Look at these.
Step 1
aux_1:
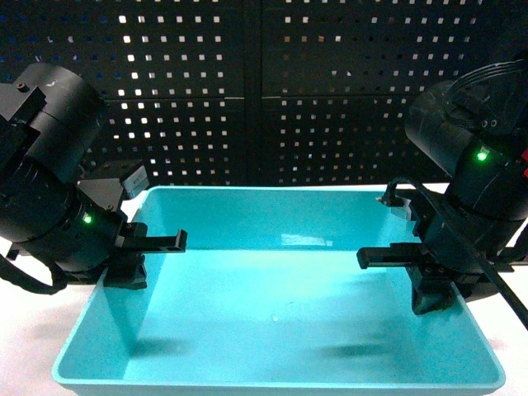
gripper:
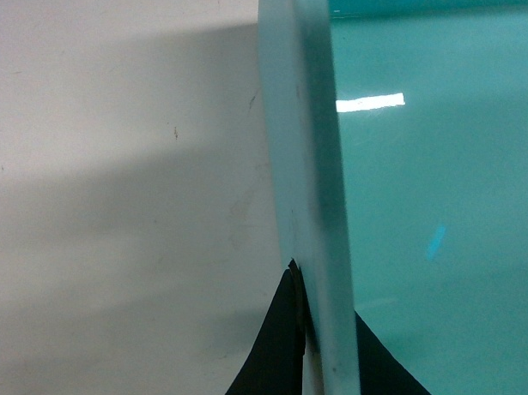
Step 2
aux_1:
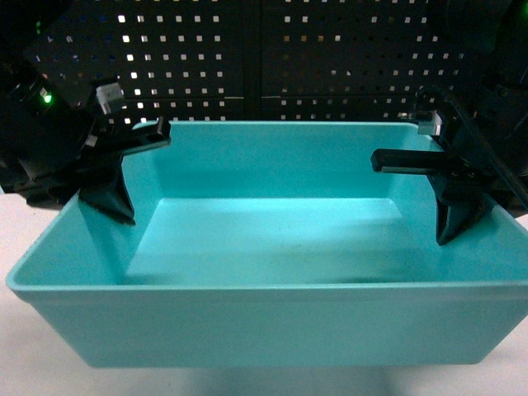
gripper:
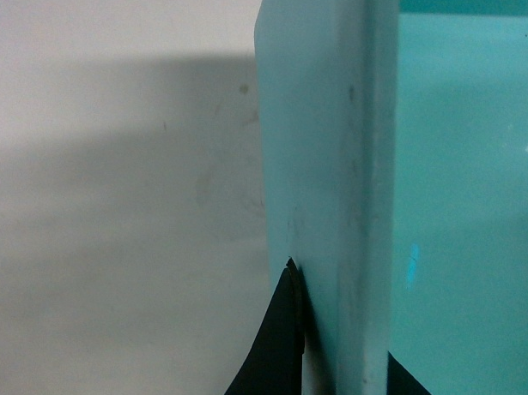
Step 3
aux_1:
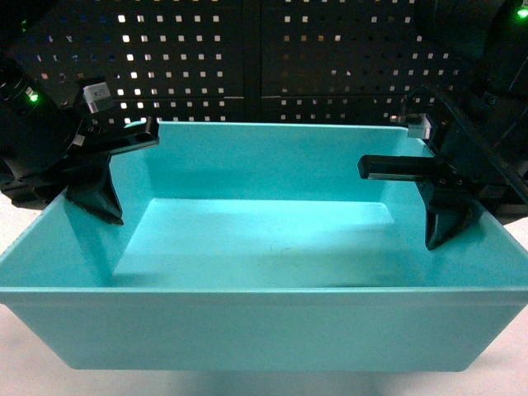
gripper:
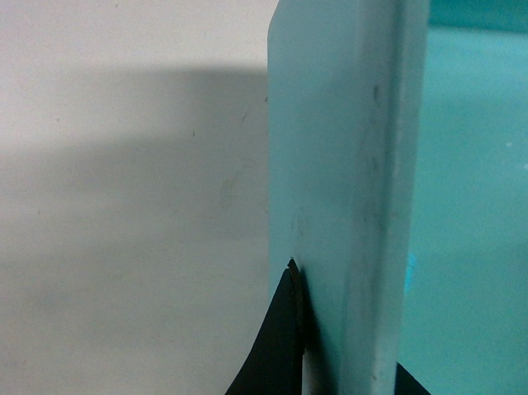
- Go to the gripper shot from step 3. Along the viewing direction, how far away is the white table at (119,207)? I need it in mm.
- In camera coordinates, the white table at (119,207) has a depth of 213 mm.
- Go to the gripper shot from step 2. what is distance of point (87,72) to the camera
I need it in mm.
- Point (87,72) appears at a camera distance of 195 mm.
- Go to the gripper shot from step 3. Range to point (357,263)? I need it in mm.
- The camera sees point (357,263) at a depth of 60 mm.
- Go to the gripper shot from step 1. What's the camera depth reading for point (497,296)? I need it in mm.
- As far as I can tell, point (497,296) is 155 mm from the camera.
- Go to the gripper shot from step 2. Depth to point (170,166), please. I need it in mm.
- The camera's distance to point (170,166) comes out to 211 mm.
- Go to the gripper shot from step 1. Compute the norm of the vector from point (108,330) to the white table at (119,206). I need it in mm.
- The segment joining point (108,330) and the white table at (119,206) has a length of 53 mm.
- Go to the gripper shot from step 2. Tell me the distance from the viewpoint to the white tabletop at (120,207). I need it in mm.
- The camera sees the white tabletop at (120,207) at a depth of 209 mm.
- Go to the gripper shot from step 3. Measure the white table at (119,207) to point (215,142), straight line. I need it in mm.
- The Euclidean distance from the white table at (119,207) to point (215,142) measures 71 mm.
